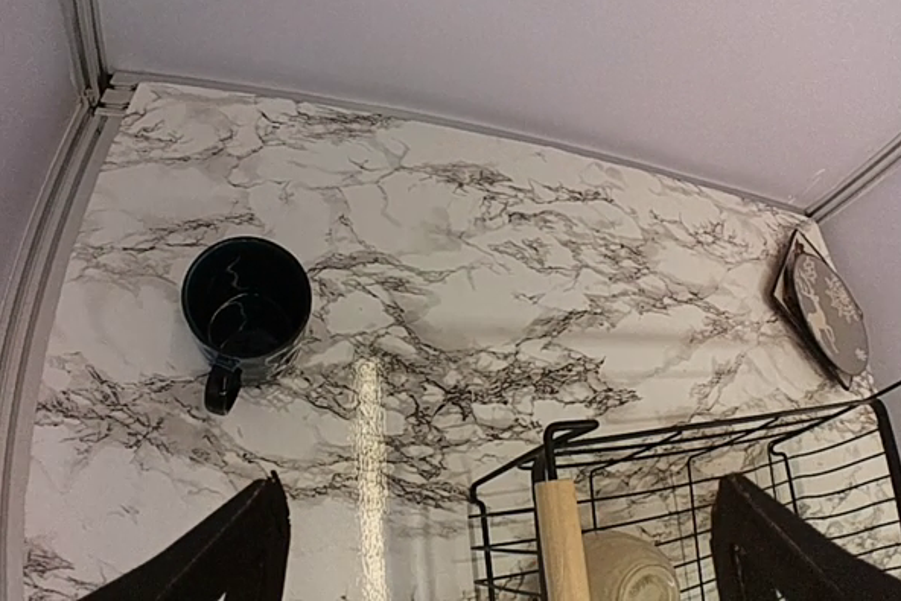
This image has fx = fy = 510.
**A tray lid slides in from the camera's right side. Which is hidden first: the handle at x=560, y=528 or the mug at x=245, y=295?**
the handle

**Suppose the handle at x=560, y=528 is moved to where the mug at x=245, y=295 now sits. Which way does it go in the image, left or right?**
left

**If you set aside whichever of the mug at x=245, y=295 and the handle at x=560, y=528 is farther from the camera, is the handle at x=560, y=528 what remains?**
yes

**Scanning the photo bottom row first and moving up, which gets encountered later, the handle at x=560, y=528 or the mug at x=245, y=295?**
the mug

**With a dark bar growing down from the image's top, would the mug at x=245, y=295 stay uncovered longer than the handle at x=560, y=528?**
no

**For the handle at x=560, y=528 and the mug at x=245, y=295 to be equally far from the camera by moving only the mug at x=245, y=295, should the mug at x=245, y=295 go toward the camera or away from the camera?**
toward the camera

